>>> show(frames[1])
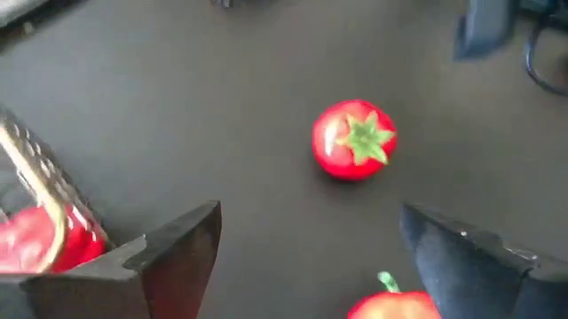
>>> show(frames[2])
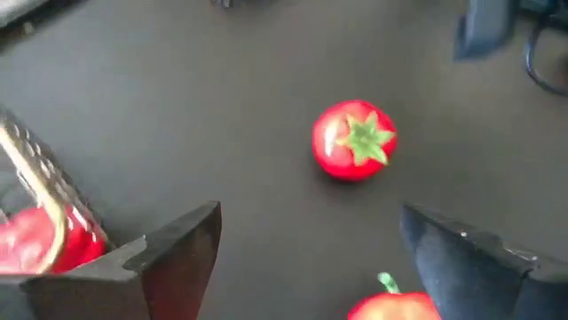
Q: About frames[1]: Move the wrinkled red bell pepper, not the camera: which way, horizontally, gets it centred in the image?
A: Right
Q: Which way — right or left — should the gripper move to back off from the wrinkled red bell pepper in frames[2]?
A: Right
